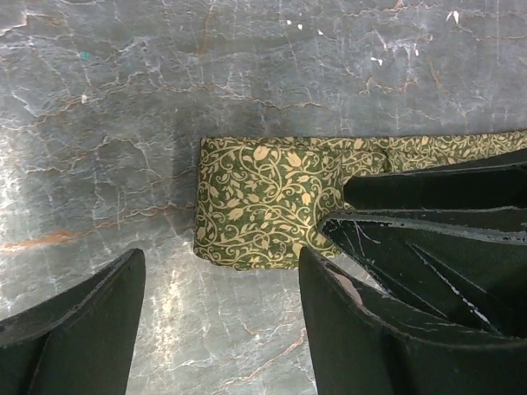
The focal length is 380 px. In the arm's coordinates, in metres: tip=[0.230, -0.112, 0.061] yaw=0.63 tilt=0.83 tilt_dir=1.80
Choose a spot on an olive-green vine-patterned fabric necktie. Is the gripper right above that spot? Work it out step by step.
Olive-green vine-patterned fabric necktie: pixel (271, 178)
Going straight down, the gripper lands at: (198, 242)
Offset right in the image: about 0.028 m
Offset up in the image: about 0.030 m
Image right, in the arm's axes = (cos(yaw), sin(yaw)) = (cos(0.63), sin(0.63)) = (0.808, 0.589)
Image up, in the arm's axes = (-sin(yaw), cos(yaw)) = (-0.589, 0.808)
Move = offset right * image right + offset up * image up = 0.028 * (0.808, 0.589) + 0.030 * (-0.589, 0.808) = (0.005, 0.041) m
Goal = tip + move = (0.230, -0.112) + (0.005, 0.041) = (0.235, -0.071) m
Distance to move = sqrt(0.005^2 + 0.041^2) = 0.041 m
Lined up (within 0.02 m)? 0.041 >= 0.02, so no
